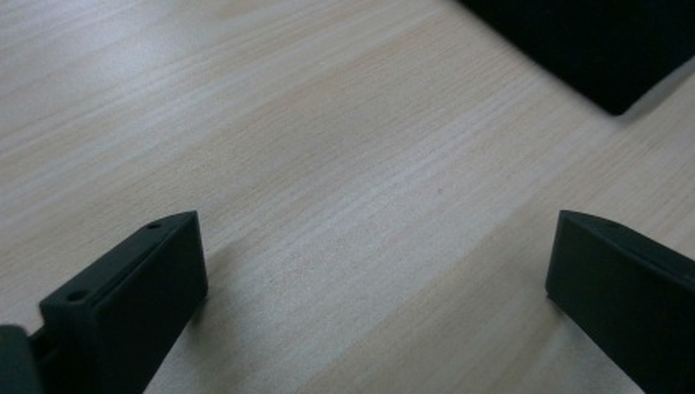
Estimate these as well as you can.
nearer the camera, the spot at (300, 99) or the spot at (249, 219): the spot at (249, 219)
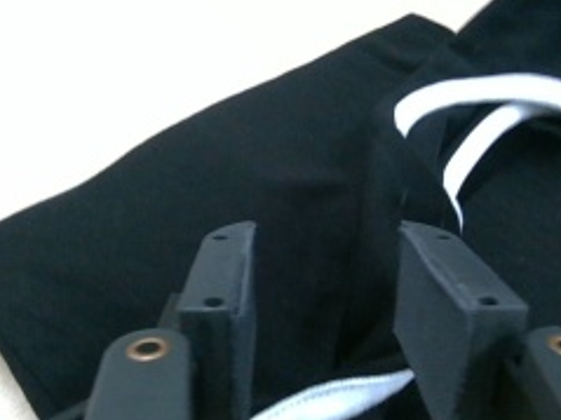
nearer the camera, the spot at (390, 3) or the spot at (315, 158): the spot at (315, 158)
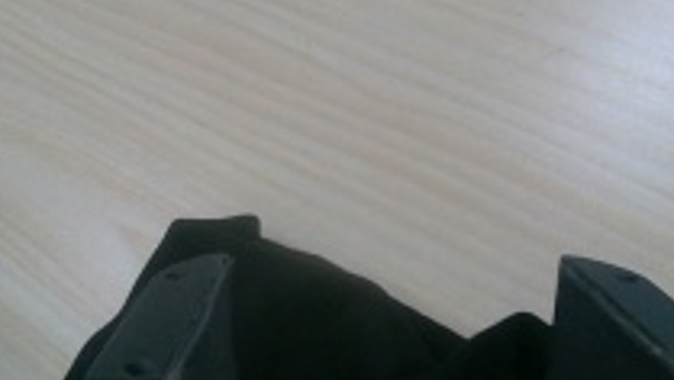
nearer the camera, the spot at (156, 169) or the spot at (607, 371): the spot at (607, 371)
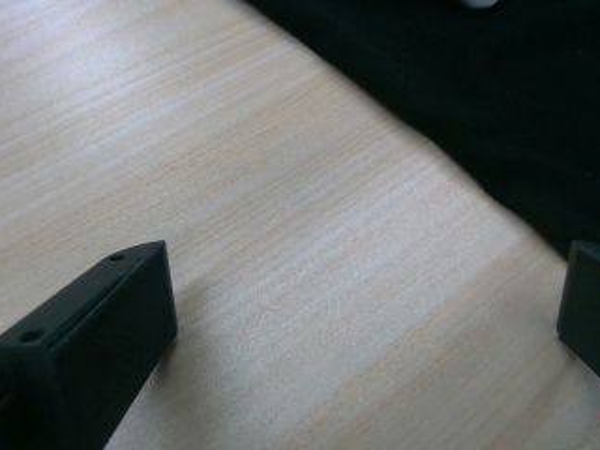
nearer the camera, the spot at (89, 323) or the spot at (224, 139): the spot at (89, 323)
